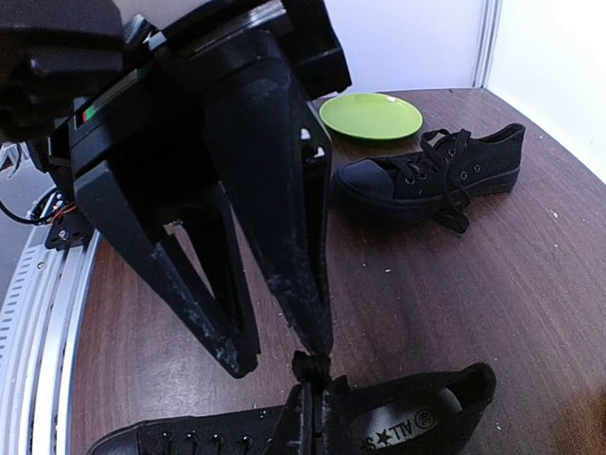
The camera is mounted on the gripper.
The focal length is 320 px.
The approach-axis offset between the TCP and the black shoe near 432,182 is 21.9 cm.
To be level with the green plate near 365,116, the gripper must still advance 42.2 cm.
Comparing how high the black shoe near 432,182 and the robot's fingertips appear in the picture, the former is higher.
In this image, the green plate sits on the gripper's right.
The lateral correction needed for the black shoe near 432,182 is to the right.
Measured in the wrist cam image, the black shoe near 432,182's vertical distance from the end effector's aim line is 0.8 cm up.
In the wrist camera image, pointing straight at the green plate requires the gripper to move up.
